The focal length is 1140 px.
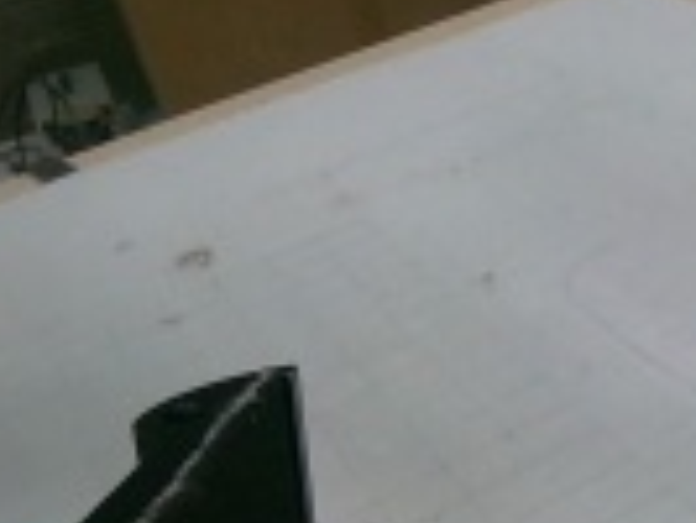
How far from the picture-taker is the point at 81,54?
2893 millimetres

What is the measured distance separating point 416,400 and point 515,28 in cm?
39.5

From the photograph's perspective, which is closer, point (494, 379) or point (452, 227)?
point (494, 379)

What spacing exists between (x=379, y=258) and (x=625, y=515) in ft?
0.70

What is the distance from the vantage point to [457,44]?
734 mm

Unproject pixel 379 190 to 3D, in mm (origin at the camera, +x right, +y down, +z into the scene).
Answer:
(17, -33, 564)

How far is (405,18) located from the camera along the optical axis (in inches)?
86.90

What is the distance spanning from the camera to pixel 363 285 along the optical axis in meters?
0.48

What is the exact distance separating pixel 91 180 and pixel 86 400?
0.815 ft

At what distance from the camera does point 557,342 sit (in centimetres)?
40.0

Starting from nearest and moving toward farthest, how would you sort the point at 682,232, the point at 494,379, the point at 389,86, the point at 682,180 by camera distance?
1. the point at 494,379
2. the point at 682,232
3. the point at 682,180
4. the point at 389,86

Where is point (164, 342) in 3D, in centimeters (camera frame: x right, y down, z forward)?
(-7.1, 3.4, 49.1)

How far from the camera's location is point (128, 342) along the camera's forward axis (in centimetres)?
50.1

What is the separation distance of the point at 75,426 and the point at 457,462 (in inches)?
6.42

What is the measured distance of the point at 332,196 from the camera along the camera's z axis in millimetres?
576

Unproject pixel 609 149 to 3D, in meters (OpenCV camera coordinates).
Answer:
(0.123, -0.054, 0.534)

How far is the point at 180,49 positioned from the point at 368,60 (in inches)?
56.90

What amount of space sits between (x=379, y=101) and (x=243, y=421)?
59.9cm

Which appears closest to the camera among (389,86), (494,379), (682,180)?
(494,379)

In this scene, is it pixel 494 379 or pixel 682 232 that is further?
pixel 682 232

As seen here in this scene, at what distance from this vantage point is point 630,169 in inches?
19.98

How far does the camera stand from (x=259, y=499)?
92mm
